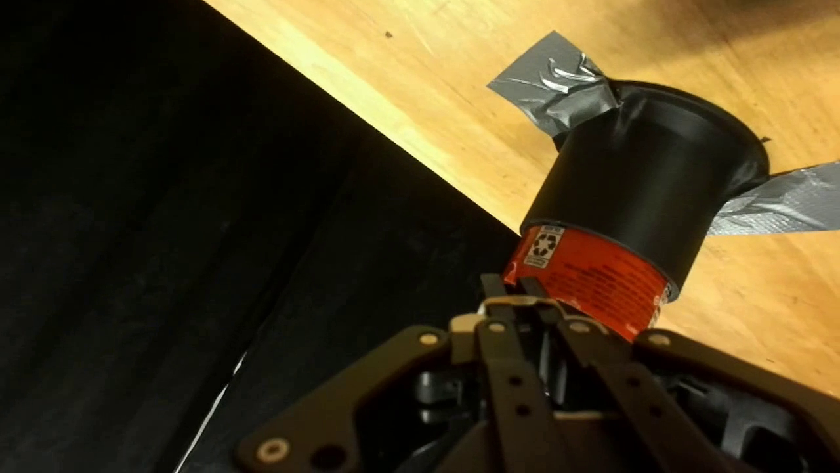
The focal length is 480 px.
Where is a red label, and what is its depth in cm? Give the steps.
Position in the image: (590, 278)
Edge pixels: (519, 244), (659, 308)
Size in the image = sqrt((659 - 519)**2 + (308 - 244)**2) = 154 px
Real size ~ 6.4 cm
Depth = focal length * real size / size in the image = 480 * 6.4 / 154 = 19.9 cm
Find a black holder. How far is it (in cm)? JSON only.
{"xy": [636, 171], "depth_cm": 20.6}
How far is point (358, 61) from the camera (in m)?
0.33
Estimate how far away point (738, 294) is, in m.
0.36
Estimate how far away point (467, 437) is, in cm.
9.1
